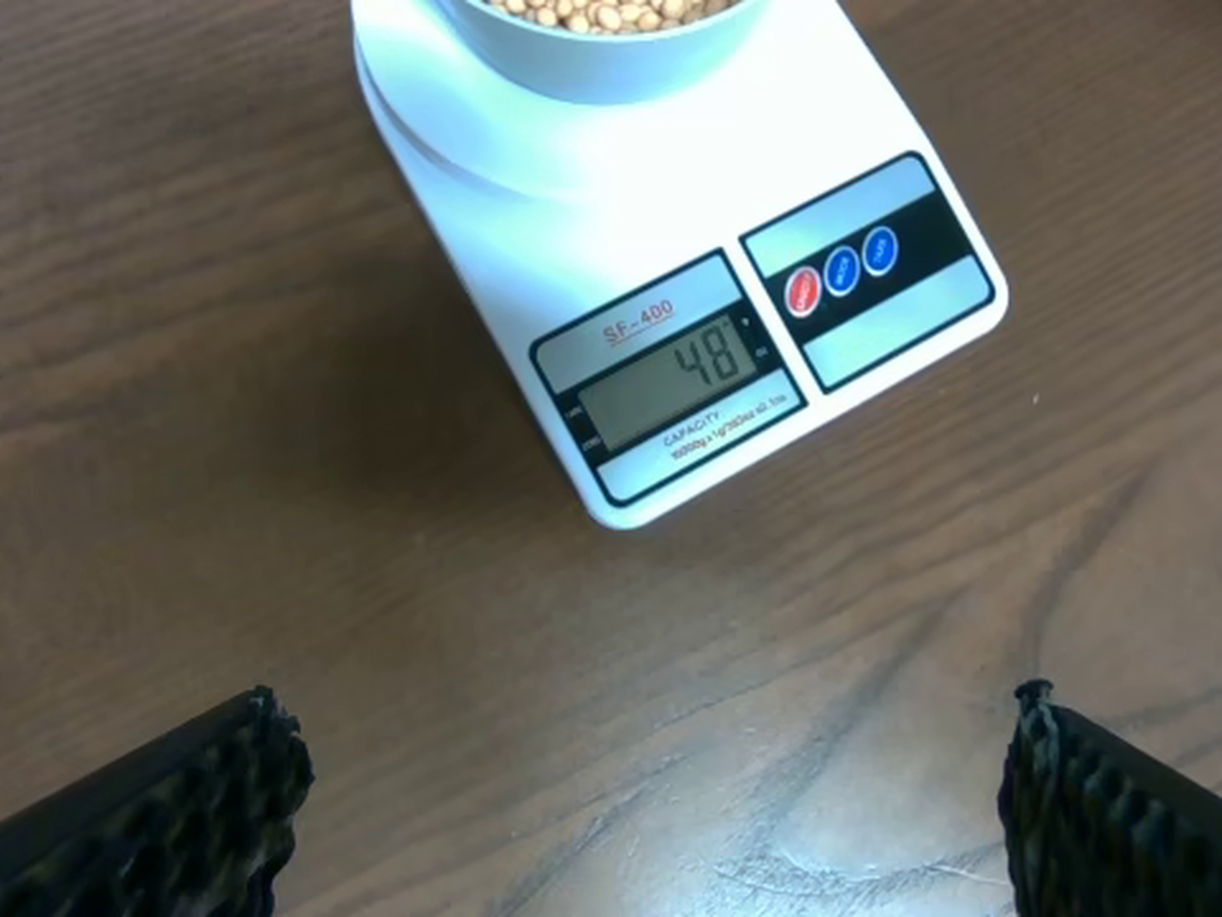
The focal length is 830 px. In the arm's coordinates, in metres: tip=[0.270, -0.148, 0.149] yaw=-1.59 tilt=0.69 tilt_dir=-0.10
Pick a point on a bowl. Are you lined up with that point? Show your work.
Bowl: at (579, 67)
Spot straight below the gripper: (618, 690)
Gap right in the picture ~ -0.016 m
Gap up in the picture ~ 0.154 m
Picture right, in the arm's axes = (cos(yaw), sin(yaw)) = (cos(-1.59), sin(-1.59)) = (-0.019, -1.000)
Picture up, in the arm's axes = (-sin(yaw), cos(yaw)) = (1.000, -0.019)
Move = gap right * picture right + gap up * picture up = -0.016 * (-0.019, -1.000) + 0.154 * (1.000, -0.019) = (0.154, 0.013) m
Goal = tip + move = (0.270, -0.148) + (0.154, 0.013) = (0.424, -0.135) m
Distance to move = sqrt(0.154**2 + 0.013**2) = 0.155 m
Lined up (within 0.02 m)? 0.155 >= 0.02, so no
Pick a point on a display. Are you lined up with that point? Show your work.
Display: at (701, 365)
Spot straight below the gripper: (618, 690)
Gap right in the picture ~ 0.022 m
Gap up in the picture ~ 0.094 m
Picture right, in the arm's axes = (cos(yaw), sin(yaw)) = (cos(-1.59), sin(-1.59)) = (-0.019, -1.000)
Picture up, in the arm's axes = (-sin(yaw), cos(yaw)) = (1.000, -0.019)
Move = gap right * picture right + gap up * picture up = 0.022 * (-0.019, -1.000) + 0.094 * (1.000, -0.019) = (0.094, -0.024) m
Goal = tip + move = (0.270, -0.148) + (0.094, -0.024) = (0.364, -0.172) m
Distance to move = sqrt(0.094**2 + (-0.024)**2) = 0.097 m
Lined up (within 0.02 m)? 0.097 >= 0.02, so no
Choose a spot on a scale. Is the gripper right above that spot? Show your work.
Scale: at (714, 243)
Spot straight below the gripper: (618, 690)
Gap right in the picture ~ 0.025 m
Gap up in the picture ~ 0.133 m
Picture right, in the arm's axes = (cos(yaw), sin(yaw)) = (cos(-1.59), sin(-1.59)) = (-0.019, -1.000)
Picture up, in the arm's axes = (-sin(yaw), cos(yaw)) = (1.000, -0.019)
Move = gap right * picture right + gap up * picture up = 0.025 * (-0.019, -1.000) + 0.133 * (1.000, -0.019) = (0.133, -0.028) m
Goal = tip + move = (0.270, -0.148) + (0.133, -0.028) = (0.403, -0.176) m
Distance to move = sqrt(0.133**2 + (-0.028)**2) = 0.136 m
Lined up (within 0.02 m)? 0.136 >= 0.02, so no
